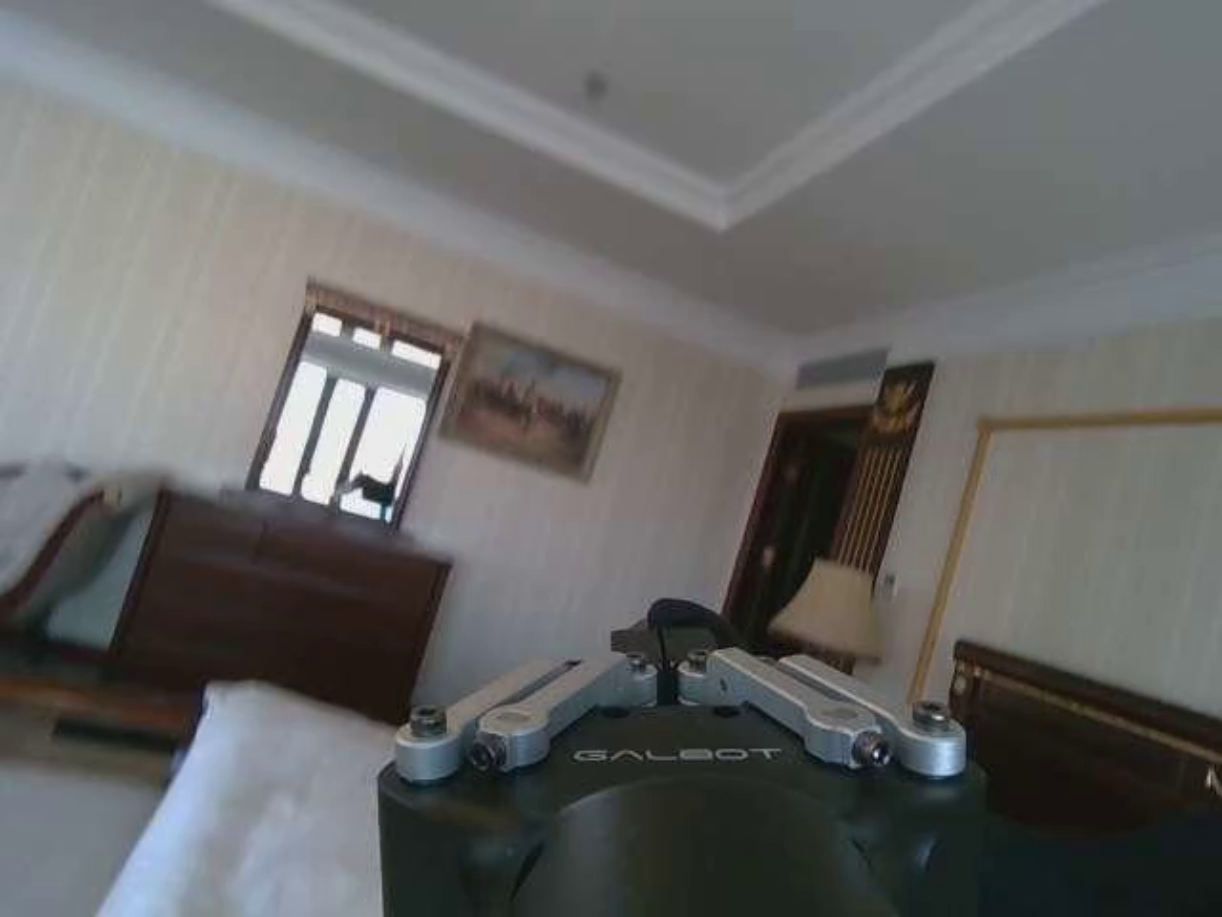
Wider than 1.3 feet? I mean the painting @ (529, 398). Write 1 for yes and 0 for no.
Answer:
1
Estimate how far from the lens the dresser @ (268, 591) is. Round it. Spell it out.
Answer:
ten feet
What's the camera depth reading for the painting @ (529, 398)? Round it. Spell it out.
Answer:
twelve feet
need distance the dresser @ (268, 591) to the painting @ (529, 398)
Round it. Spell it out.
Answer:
five feet
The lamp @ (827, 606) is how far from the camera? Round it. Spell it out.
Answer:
nine feet
